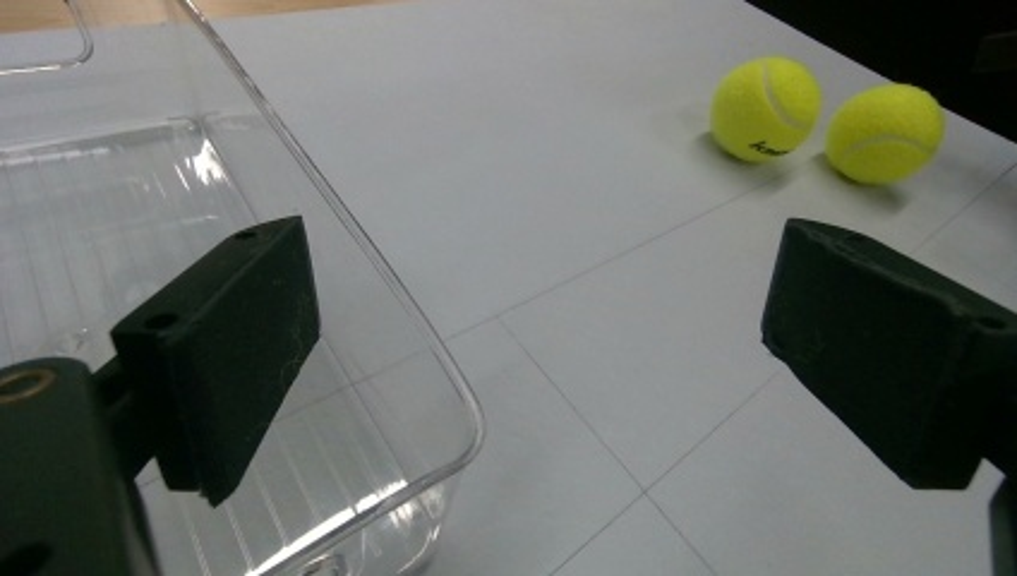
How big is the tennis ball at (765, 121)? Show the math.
Real size ≈ 6.2 cm
Edges: (765, 58), (765, 159)
Apparent size = 159 - 58 = 101 px
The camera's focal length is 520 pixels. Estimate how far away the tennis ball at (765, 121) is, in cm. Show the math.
Depth = focal length × real size / apparent size = 520 × 6.2 / 101 = 31.9 cm
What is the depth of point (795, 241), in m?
0.086
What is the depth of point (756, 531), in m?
0.187
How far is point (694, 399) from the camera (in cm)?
22.0
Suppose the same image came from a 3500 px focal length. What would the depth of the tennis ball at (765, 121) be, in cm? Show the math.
Depth = focal length × real size / apparent size = 3500 × 6.2 / 101 = 214.9 cm
